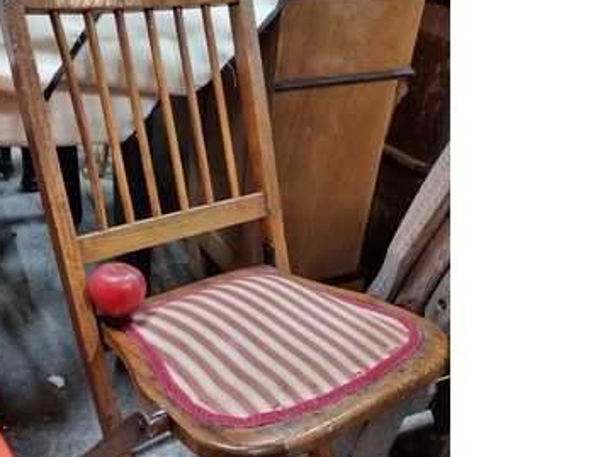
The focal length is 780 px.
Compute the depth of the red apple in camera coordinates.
94.7 cm.
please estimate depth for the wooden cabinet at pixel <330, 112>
134.2 cm.
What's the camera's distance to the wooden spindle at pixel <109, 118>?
100.8 cm.
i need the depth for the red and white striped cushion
93.9 cm.
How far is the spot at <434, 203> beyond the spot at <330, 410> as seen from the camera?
28.6 cm.
